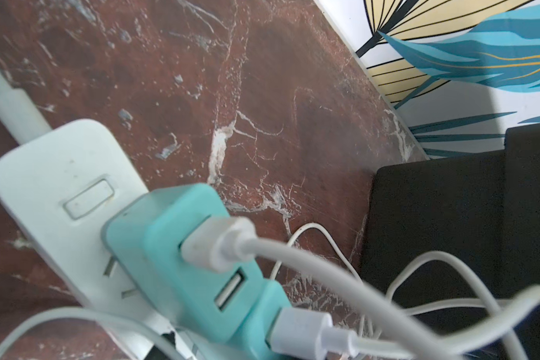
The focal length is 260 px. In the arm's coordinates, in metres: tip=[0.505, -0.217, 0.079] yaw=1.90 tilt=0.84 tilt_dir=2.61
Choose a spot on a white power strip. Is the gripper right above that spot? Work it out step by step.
White power strip: at (65, 181)
Going straight down, the gripper lands at: (231, 343)
Gap right in the picture ≈ -0.048 m
Gap up in the picture ≈ 0.055 m
Picture right, in the arm's axes = (cos(yaw), sin(yaw)) = (cos(1.90), sin(1.90)) = (-0.323, 0.946)
Picture up, in the arm's axes = (-sin(yaw), cos(yaw)) = (-0.946, -0.323)
Move = gap right × picture right + gap up × picture up = -0.048 × (-0.323, 0.946) + 0.055 × (-0.946, -0.323) = (-0.037, -0.063) m
New position = tip + move = (0.505, -0.217) + (-0.037, -0.063) = (0.468, -0.280) m
Distance to move = √((-0.037)² + (-0.063)²) = 0.073 m
Lined up (within 0.02 m)? 0.073 ≥ 0.02, so no
